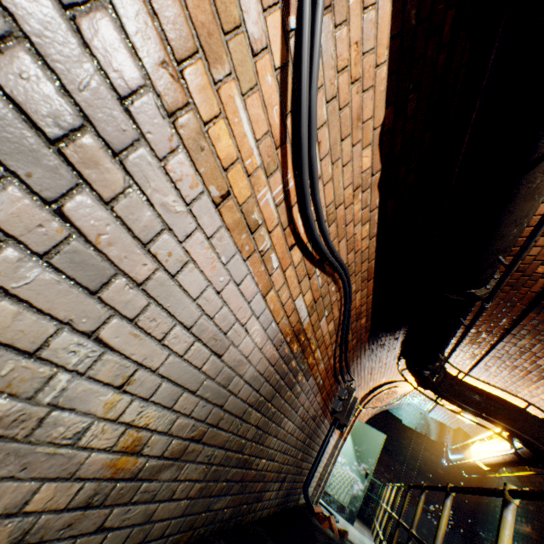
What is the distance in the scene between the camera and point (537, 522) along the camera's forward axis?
21.0 feet

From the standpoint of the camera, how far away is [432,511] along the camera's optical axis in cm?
1093

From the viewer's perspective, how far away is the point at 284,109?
3.47 ft

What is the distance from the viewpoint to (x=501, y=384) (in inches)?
211

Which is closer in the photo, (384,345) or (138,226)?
(138,226)

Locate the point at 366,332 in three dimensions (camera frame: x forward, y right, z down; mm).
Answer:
(3736, 1302, 835)

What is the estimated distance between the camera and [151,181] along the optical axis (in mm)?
747

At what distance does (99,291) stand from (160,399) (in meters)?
0.55

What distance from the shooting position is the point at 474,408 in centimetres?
422

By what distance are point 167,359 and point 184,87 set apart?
0.89 metres

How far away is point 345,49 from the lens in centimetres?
117

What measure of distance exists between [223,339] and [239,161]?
30.5 inches

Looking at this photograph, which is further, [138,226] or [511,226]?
[511,226]

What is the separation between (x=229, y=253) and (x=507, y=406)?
5.21 metres

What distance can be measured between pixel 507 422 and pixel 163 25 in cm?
578

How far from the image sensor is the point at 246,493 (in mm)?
2238

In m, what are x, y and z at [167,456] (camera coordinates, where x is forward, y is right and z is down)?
(1.21, -0.47, 0.82)

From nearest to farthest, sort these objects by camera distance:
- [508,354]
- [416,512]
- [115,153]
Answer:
[115,153]
[416,512]
[508,354]

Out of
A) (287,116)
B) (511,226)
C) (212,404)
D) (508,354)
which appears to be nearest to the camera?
(287,116)

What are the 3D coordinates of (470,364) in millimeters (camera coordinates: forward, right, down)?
(5598, 4085, 1898)

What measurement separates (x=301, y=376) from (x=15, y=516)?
6.44ft

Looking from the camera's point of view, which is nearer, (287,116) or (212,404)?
(287,116)

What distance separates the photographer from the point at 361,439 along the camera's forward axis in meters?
7.23
